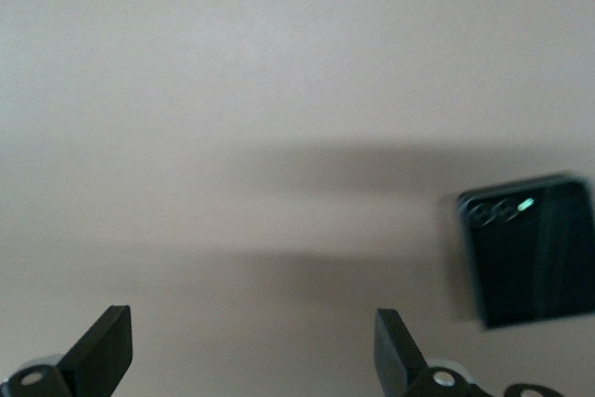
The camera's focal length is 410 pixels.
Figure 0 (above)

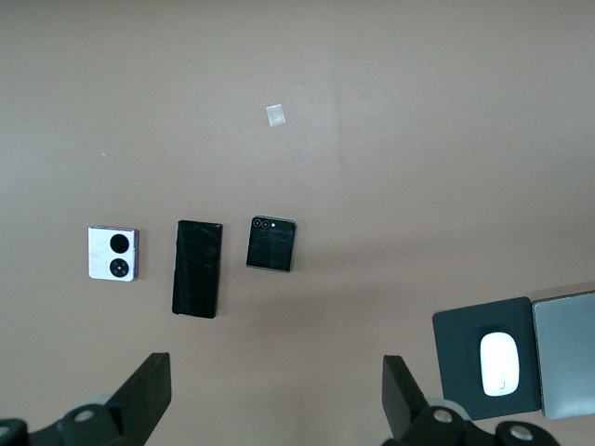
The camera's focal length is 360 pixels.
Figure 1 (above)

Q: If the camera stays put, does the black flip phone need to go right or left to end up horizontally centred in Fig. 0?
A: Left
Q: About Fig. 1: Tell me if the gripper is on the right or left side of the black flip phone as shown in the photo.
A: Right
